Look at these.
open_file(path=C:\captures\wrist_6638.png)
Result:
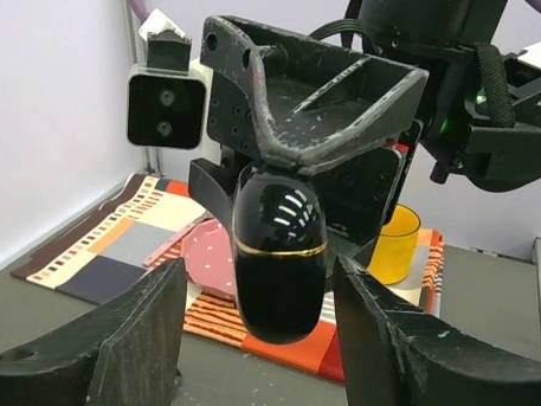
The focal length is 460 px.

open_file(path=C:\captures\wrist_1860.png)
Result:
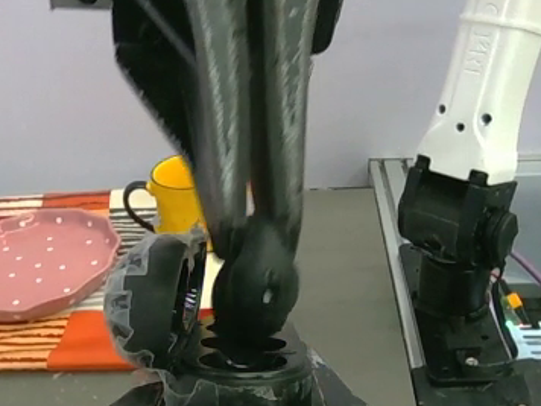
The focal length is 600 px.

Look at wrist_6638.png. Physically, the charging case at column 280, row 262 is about four centimetres in length.
